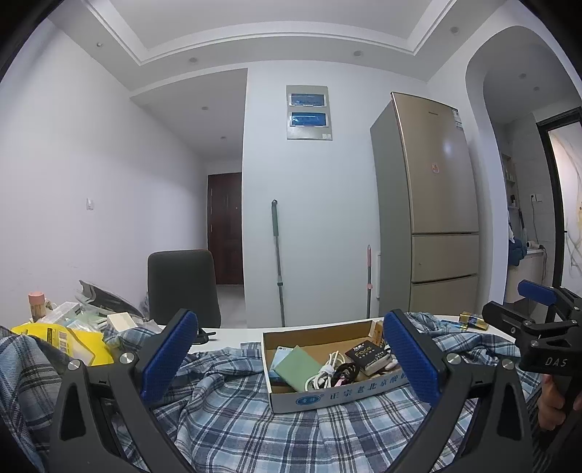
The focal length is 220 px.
* **Distance (the spot at [293, 128], the plaid shirt at [236, 411]):** 1.64 m.
* **the plaid shirt at [236, 411] observed depth:** 0.23 m.
* **the spot at [168, 275] camera depth:** 0.97 m.
* **measured distance the spot at [400, 169] to the spot at [235, 305]:** 2.90 m.
* **viewer distance to the spot at [326, 153]:** 1.49 m.
* **the spot at [293, 128] camera depth:** 1.48 m.
* **range to the spot at [396, 220]:** 1.20 m.
